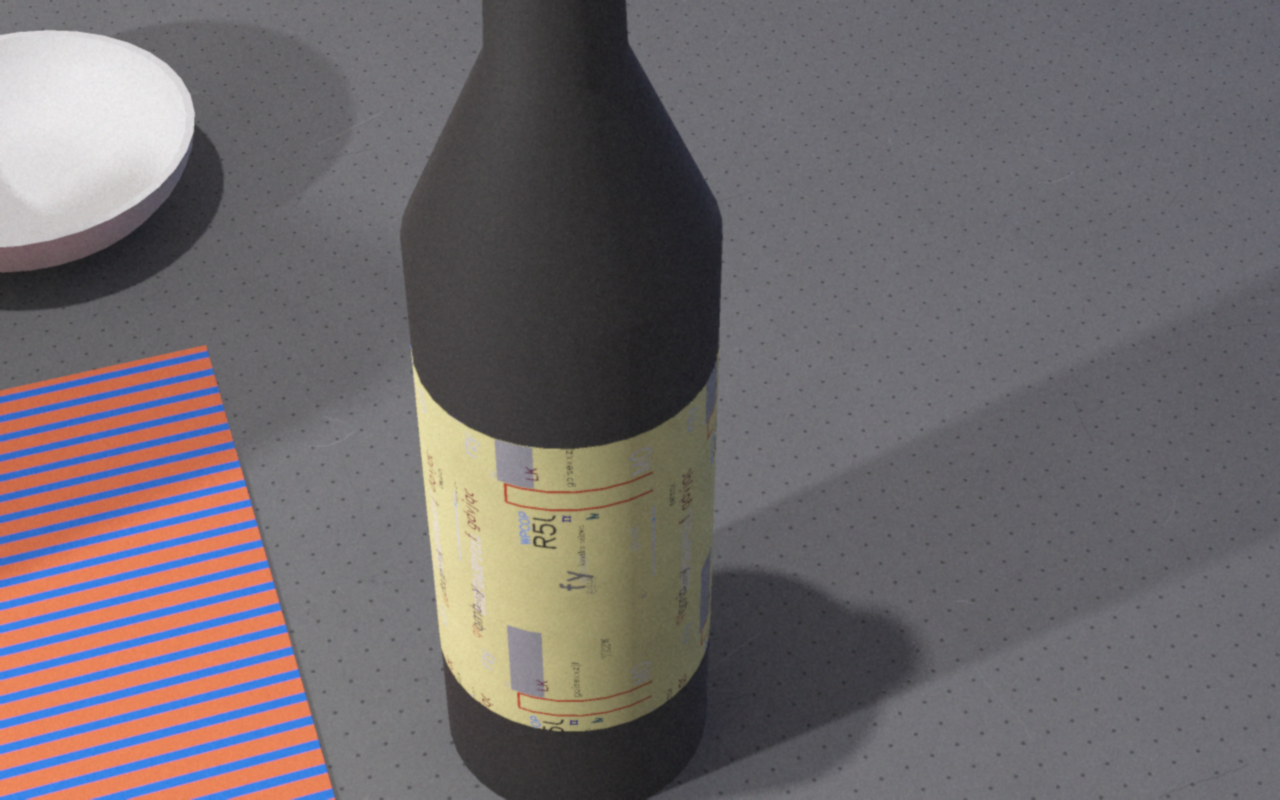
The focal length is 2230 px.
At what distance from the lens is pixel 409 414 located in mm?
742

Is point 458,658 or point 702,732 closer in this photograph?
point 458,658

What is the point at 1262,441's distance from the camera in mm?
733

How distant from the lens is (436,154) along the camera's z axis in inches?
19.94

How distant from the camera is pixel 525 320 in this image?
497mm

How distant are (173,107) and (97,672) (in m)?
0.244

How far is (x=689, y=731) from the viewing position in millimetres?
632

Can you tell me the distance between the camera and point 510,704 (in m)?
0.599

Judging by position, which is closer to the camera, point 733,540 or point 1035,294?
point 733,540

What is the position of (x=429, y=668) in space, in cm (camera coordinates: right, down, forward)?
(-6.3, 8.0, 66.7)

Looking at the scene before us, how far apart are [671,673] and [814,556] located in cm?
11.0

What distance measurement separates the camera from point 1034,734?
64.9 cm

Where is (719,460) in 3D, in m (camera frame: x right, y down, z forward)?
(0.026, 0.020, 0.727)

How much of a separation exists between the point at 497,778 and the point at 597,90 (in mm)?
231

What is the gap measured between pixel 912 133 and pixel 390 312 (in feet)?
0.706

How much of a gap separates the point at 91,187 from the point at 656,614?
1.128 ft

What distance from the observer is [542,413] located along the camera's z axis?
1.689ft

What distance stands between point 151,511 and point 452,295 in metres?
0.244

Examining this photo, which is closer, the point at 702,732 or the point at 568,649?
the point at 568,649

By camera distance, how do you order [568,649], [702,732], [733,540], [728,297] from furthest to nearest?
1. [728,297]
2. [733,540]
3. [702,732]
4. [568,649]

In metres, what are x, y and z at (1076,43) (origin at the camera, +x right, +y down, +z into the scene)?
(0.174, -0.142, 0.888)

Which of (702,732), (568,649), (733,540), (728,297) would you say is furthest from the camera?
(728,297)

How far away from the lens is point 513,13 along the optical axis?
466mm
